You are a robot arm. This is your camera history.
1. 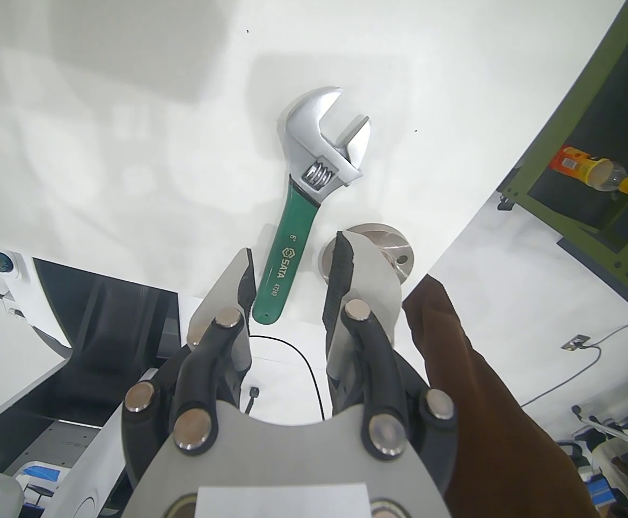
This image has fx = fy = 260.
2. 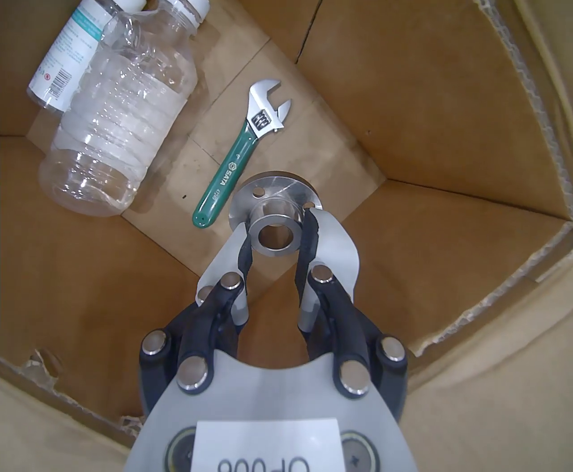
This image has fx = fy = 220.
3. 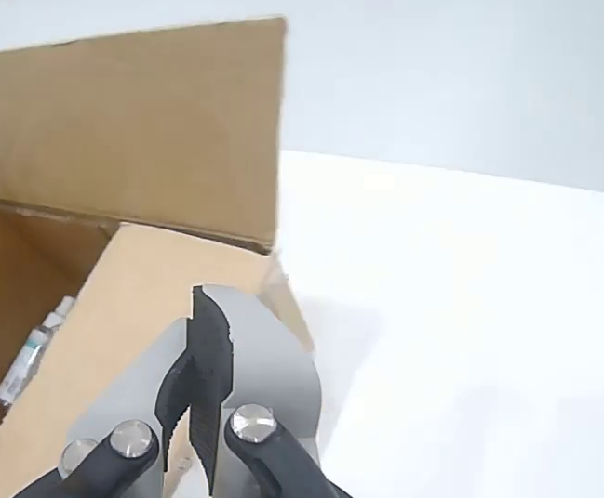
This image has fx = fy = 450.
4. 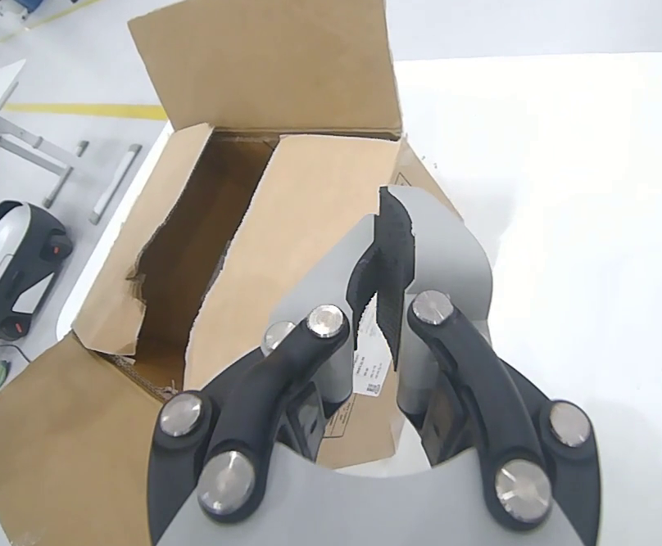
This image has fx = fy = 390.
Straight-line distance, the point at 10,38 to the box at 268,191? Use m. 6.240
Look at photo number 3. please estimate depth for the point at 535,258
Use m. 0.414
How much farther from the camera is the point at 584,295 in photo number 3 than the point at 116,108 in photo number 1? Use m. 0.280
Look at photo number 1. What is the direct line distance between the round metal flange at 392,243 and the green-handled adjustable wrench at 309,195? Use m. 0.059
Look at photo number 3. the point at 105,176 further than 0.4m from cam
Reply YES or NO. NO
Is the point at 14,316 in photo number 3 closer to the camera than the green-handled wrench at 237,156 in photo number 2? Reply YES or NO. NO
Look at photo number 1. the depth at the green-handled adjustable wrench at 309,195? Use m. 0.133
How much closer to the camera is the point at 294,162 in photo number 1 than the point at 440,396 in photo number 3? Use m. 0.240
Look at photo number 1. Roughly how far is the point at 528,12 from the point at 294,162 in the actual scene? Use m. 0.113
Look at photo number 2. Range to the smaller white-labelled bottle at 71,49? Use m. 0.131
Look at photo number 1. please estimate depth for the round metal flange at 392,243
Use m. 0.156
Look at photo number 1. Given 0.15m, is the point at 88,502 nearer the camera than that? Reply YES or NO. NO
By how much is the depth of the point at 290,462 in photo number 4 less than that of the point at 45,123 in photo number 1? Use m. 0.039
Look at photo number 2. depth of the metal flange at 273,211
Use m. 0.118
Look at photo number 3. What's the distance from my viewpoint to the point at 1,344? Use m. 0.403
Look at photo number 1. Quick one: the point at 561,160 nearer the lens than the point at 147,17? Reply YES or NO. NO
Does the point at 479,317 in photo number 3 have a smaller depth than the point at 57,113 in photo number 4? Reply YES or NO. YES
